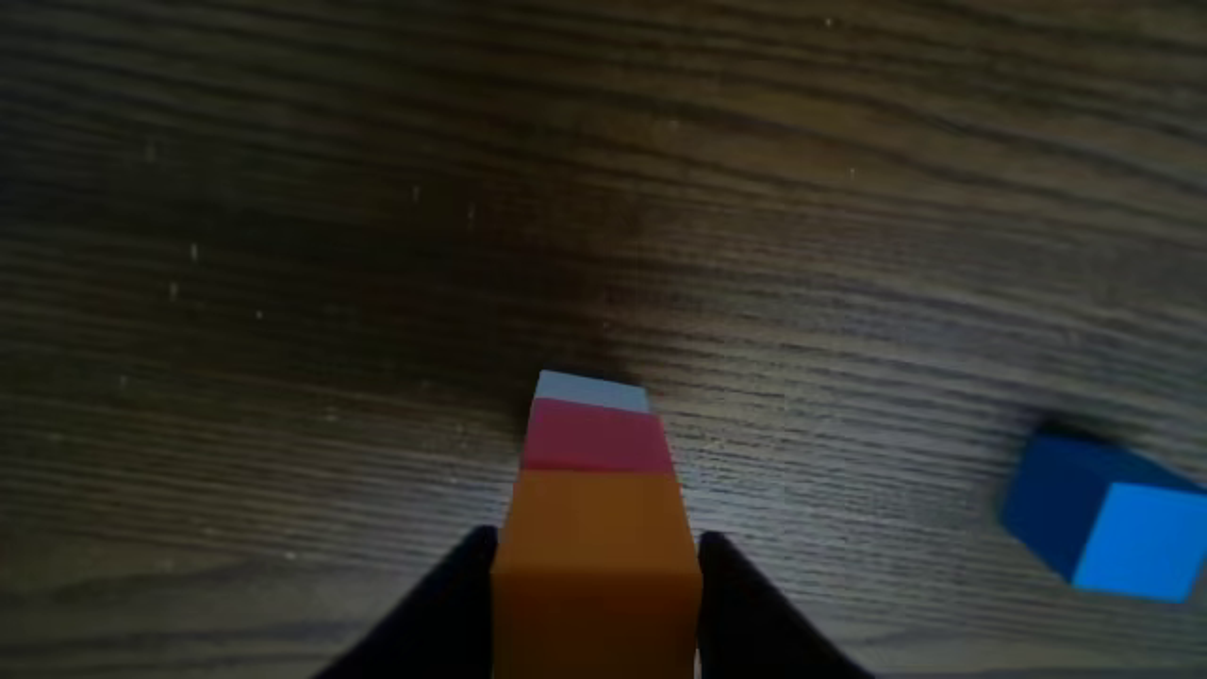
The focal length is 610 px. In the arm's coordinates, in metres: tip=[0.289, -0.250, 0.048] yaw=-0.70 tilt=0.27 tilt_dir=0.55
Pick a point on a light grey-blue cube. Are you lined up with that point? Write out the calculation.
Light grey-blue cube: pixel (593, 393)
Where the gripper would land: (591, 567)
Offset right in the image ≈ 0.001 m
Offset up in the image ≈ 0.015 m
Image right, in the arm's axes = (cos(yaw), sin(yaw)) = (cos(-0.70), sin(-0.70)) = (0.765, -0.644)
Image up, in the arm's axes = (-sin(yaw), cos(yaw)) = (0.644, 0.765)
Move = offset right × image right + offset up × image up = 0.001 × (0.765, -0.644) + 0.015 × (0.644, 0.765) = (0.010, 0.011) m
Target = tip + move = (0.289, -0.250) + (0.010, 0.011) = (0.299, -0.239) m
Distance to move = √(0.010² + 0.011²) = 0.015 m
Lined up (within 0.02 m)? 0.015 < 0.02, so yes
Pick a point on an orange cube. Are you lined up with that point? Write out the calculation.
Orange cube: pixel (595, 595)
Where the gripper would land: (591, 567)
Offset right in the image ≈ 0.001 m
Offset up in the image ≈ 0.007 m (as if seen from straight overhead; perspective puts the point's pixel below the landing spot)
Image right, in the arm's axes = (cos(yaw), sin(yaw)) = (cos(-0.70), sin(-0.70)) = (0.765, -0.644)
Image up, in the arm's axes = (-sin(yaw), cos(yaw)) = (0.644, 0.765)
Move = offset right × image right + offset up × image up = 0.001 × (0.765, -0.644) + 0.007 × (0.644, 0.765) = (0.005, 0.005) m
Target = tip + move = (0.289, -0.250) + (0.005, 0.005) = (0.294, -0.245) m
Distance to move = √(0.005² + 0.005²) = 0.007 m
Lined up (within 0.02 m)? 0.007 < 0.02, so yes
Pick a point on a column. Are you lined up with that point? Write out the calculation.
Column: pixel (598, 547)
Where the gripper would land: (591, 567)
Offset right in the image ≈ 0.001 m
Offset up in the image ≈ 0.011 m
Image right, in the arm's axes = (cos(yaw), sin(yaw)) = (cos(-0.70), sin(-0.70)) = (0.765, -0.644)
Image up, in the arm's axes = (-sin(yaw), cos(yaw)) = (0.644, 0.765)
Move = offset right × image right + offset up × image up = 0.001 × (0.765, -0.644) + 0.011 × (0.644, 0.765) = (0.008, 0.008) m
Target = tip + move = (0.289, -0.250) + (0.008, 0.008) = (0.297, -0.242) m
Distance to move = √(0.008² + 0.008²) = 0.011 m
Lined up (within 0.02 m)? 0.011 < 0.02, so yes
